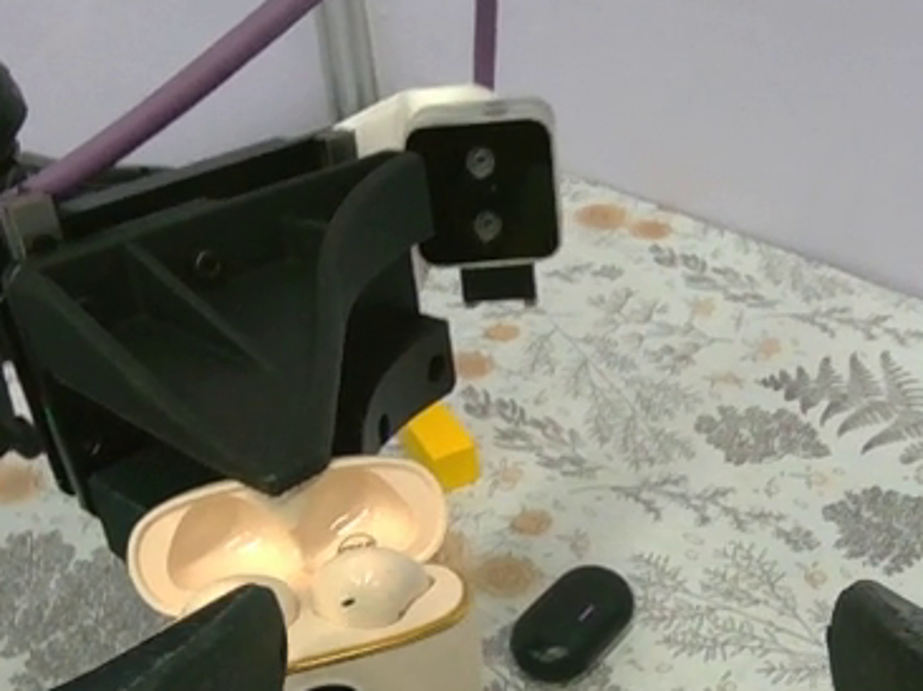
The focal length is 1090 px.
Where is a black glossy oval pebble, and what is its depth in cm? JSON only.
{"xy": [576, 619], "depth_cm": 48.5}
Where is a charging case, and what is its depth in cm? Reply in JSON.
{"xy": [382, 687], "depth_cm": 17.3}
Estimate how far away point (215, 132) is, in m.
0.848
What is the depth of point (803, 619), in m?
0.513
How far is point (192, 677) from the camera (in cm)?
11.4
